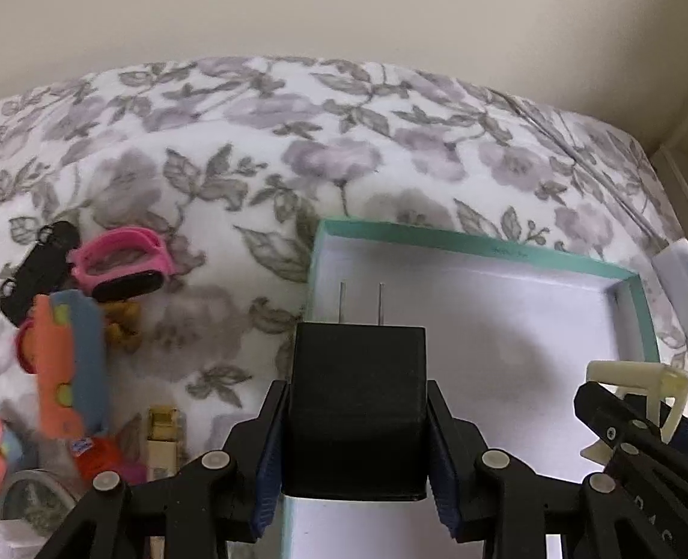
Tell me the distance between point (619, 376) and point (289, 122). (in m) It comes to 0.277 meters.
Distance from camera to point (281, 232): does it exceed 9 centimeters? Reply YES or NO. YES
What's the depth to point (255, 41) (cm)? Looks like 31.6 centimeters.
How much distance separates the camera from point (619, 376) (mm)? Looks like 135 millimeters.
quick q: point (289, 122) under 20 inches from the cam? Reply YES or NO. YES
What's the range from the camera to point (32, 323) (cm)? Around 13.9 centimeters.
